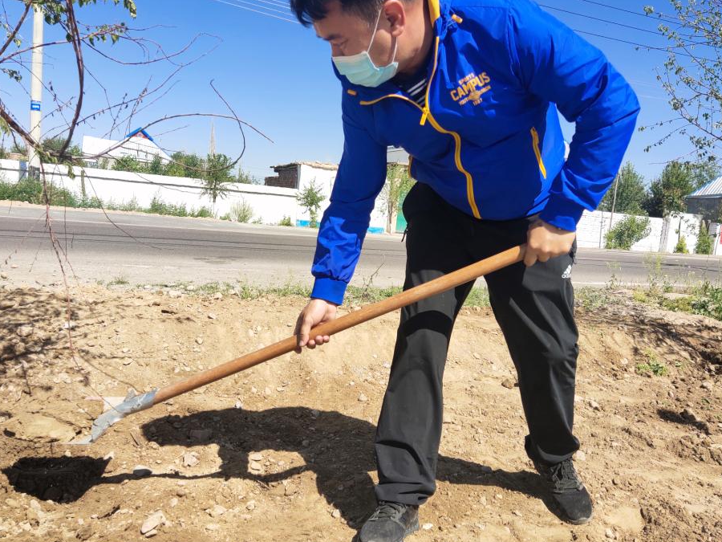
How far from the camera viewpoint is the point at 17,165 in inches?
803

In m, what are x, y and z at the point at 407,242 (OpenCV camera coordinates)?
(0.20, -0.12, 2.44)

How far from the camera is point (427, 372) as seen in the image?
7.12 ft

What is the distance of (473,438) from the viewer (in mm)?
3082

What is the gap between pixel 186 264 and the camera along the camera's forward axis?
803 cm

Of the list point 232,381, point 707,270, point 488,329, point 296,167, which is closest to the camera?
point 232,381

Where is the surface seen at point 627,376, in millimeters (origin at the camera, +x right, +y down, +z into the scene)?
(2013, 798, 4376)

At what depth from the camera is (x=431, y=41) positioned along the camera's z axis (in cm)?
192

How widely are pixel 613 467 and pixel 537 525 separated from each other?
742 millimetres

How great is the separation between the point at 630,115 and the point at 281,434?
2244 millimetres

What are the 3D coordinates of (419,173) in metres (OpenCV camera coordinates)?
(0.23, -0.39, 2.27)

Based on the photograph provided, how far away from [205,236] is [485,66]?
12026 millimetres

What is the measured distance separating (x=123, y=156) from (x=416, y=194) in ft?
4.56

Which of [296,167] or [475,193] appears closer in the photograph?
[475,193]

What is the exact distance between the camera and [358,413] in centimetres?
338

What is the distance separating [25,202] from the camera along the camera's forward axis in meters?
18.5

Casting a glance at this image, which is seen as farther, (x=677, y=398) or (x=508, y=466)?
(x=677, y=398)

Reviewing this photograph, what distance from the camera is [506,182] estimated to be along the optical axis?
208cm

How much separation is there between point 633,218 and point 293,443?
1320 inches

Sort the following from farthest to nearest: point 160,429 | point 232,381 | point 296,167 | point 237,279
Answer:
1. point 296,167
2. point 237,279
3. point 232,381
4. point 160,429

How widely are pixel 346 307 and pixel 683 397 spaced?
2.56 meters

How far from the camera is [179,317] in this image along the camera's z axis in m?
3.95

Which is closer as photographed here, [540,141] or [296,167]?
[540,141]
